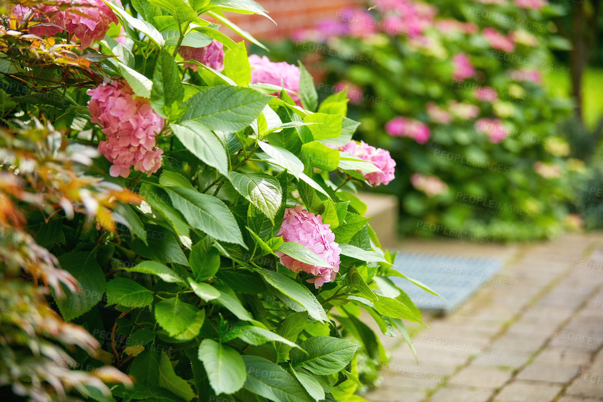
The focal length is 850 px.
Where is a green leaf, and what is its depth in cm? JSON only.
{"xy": [225, 107], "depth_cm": 146.1}
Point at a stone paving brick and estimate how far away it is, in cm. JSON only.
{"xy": [548, 372], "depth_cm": 228.6}
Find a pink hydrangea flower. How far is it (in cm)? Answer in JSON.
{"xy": [126, 129], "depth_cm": 143.3}
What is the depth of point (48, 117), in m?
1.585
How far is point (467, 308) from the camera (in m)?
2.814
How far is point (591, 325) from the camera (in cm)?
261.0
